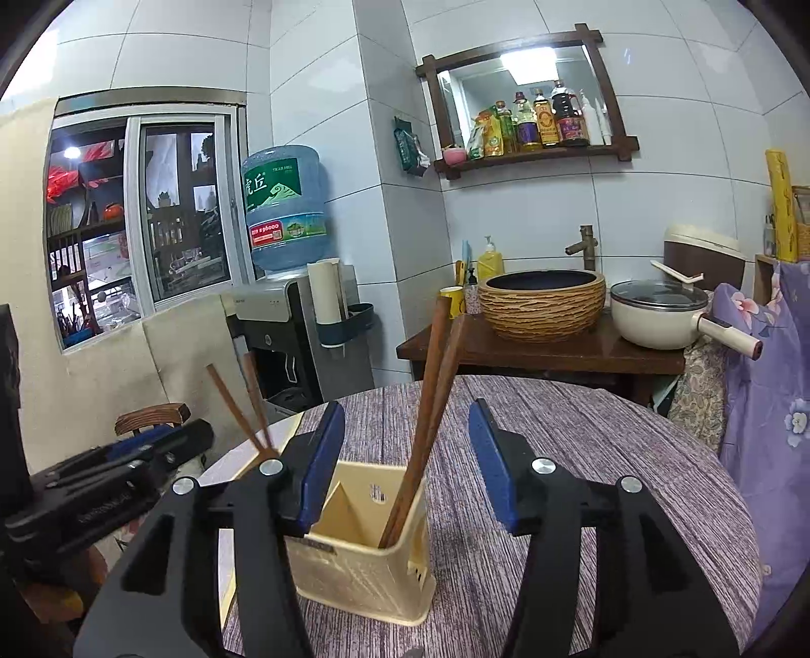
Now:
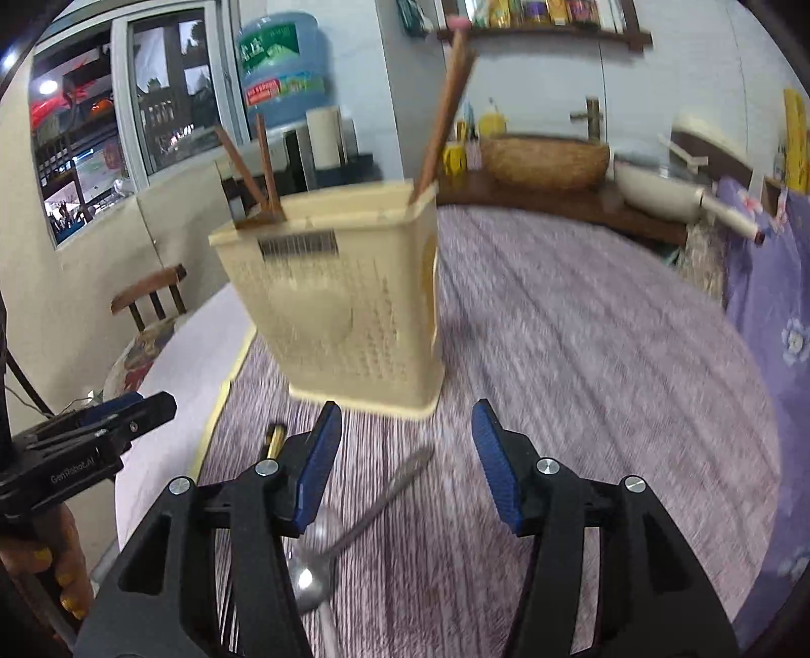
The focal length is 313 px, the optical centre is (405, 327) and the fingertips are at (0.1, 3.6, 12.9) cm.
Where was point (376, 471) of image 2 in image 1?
out of view
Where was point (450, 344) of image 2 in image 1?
[442, 557]
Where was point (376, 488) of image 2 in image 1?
out of view
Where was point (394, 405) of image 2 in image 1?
[390, 615]
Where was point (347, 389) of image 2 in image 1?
[347, 600]
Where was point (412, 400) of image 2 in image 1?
[405, 613]
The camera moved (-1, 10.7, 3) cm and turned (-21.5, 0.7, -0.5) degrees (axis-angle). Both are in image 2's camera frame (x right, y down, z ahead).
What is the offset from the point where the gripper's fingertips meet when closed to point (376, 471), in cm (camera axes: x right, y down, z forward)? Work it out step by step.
Match in image 1: out of view, so can't triangulate
Depth ≈ 19.5 cm
Right of the camera ≈ -2.0 cm
Down from the camera ≈ 9.8 cm
Offset = (right, down, depth) - fingertips = (-2.0, 9.8, 19.5) - (0.1, 3.6, 12.9) = (-2.1, 6.2, 6.6) cm
Between the fingers? no
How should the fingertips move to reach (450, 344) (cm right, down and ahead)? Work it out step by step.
Match in image 1: (442, 557)
Lens distortion: too large to triangulate
Depth ≈ 28.6 cm
Right of the camera = (x - centre x) * depth / focal length = (450 - 405) * 28.6 / 313 = 4.1 cm
Down from the camera = (y - centre y) * depth / focal length = (344 - 327) * 28.6 / 313 = 1.6 cm
Offset = (right, down, depth) - fingertips = (4.1, 1.6, 28.6) - (0.1, 3.6, 12.9) = (4.0, -2.0, 15.7) cm
Between the fingers? no
